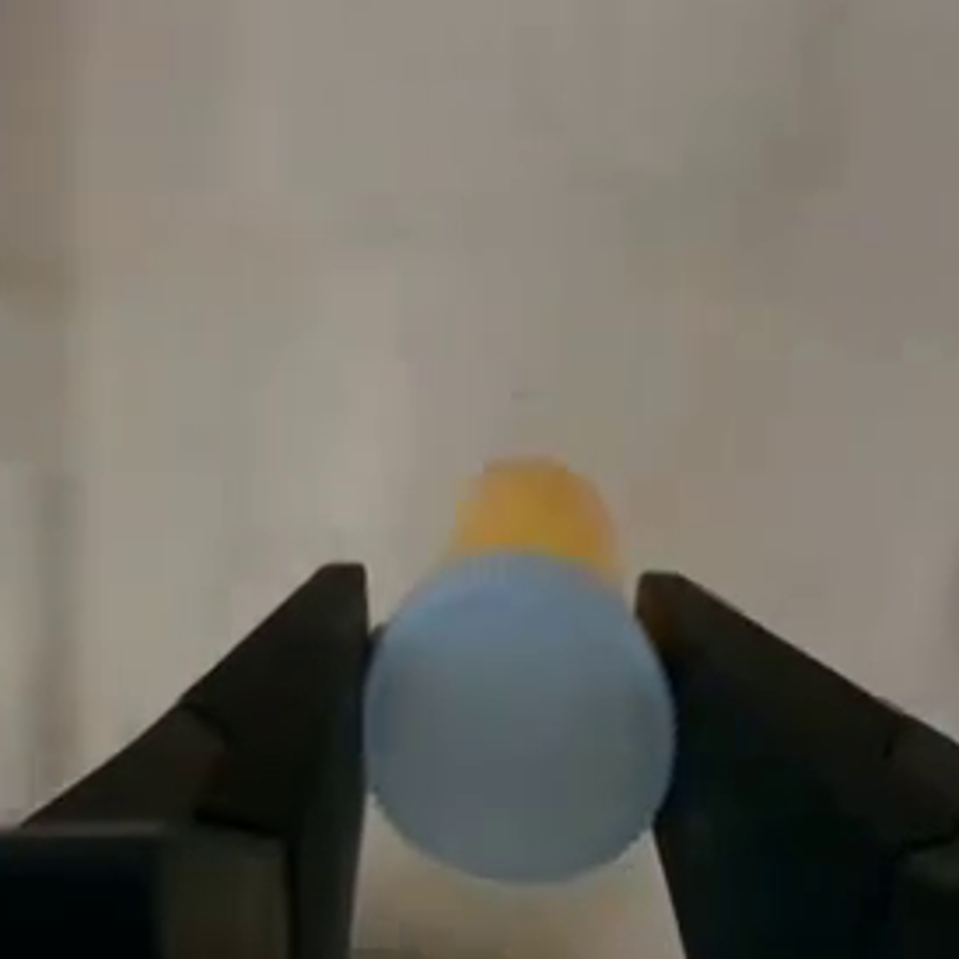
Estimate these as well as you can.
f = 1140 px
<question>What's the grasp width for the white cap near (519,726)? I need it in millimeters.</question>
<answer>Close to 23 millimeters.</answer>
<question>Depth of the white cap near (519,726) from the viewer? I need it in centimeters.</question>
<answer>It's about 8.4 centimeters away.</answer>
